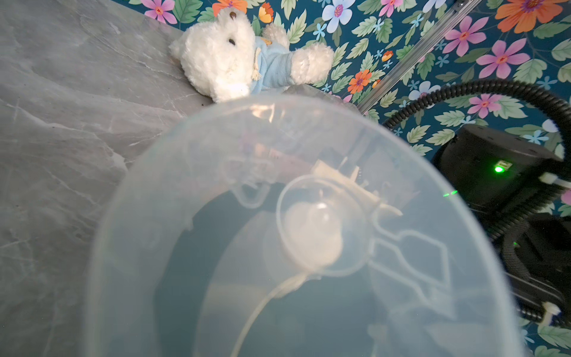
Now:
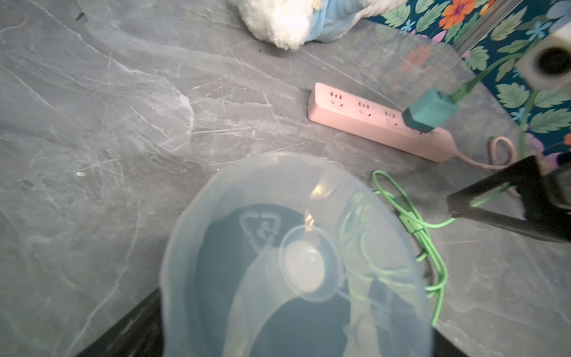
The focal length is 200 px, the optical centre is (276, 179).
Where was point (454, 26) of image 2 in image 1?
[357, 93]
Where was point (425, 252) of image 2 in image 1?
hidden
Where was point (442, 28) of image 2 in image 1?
[349, 92]
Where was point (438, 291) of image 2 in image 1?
hidden
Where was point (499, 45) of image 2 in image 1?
[385, 110]
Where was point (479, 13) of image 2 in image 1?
[372, 86]
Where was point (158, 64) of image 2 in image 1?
[86, 117]
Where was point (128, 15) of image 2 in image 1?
[45, 55]
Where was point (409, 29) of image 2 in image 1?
[327, 90]
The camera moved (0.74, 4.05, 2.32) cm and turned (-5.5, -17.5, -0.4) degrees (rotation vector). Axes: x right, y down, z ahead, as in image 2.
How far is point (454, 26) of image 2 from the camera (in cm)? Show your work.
Same point in image 1: (357, 93)
Lens distortion: small, but non-square pixels can throw off triangulation
Depth by eye ≈ 57.7 cm
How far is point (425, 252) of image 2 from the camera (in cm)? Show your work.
Same point in image 1: hidden, so can't triangulate
Depth by eye ≈ 22.7 cm
